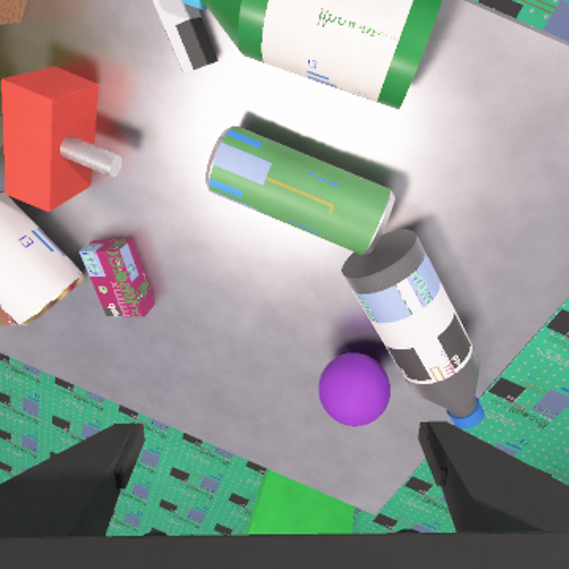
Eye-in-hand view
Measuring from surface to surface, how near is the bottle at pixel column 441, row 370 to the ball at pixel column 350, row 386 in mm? Approx. 18 millimeters.
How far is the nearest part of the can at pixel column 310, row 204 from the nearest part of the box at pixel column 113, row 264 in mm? Approx. 120 millimeters.
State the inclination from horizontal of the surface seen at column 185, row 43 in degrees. Approx. 0 deg.
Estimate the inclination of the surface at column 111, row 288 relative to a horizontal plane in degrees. Approx. 0 deg.
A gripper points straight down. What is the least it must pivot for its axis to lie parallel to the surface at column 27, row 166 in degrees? Approx. 90 deg.
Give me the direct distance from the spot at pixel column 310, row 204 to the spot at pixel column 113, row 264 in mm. Approx. 213 millimeters.
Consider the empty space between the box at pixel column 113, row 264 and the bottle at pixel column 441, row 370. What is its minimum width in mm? Approx. 204 millimeters.
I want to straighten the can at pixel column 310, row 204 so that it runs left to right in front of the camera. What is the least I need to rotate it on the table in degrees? Approx. 18 deg.
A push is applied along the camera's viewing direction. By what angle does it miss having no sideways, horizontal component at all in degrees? Approx. 35 deg.
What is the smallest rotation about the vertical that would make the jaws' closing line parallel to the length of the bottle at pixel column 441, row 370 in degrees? Approx. 58 deg.
